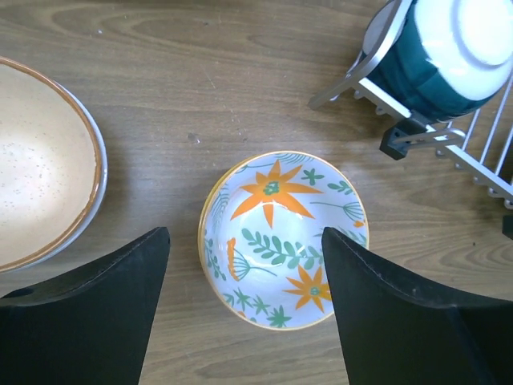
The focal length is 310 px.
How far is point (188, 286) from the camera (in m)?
0.255
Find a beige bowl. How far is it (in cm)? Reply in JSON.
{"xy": [50, 148], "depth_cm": 20.8}
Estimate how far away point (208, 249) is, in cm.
19.8
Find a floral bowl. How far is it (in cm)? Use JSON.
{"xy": [268, 210], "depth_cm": 25.3}
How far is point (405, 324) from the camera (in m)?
0.066
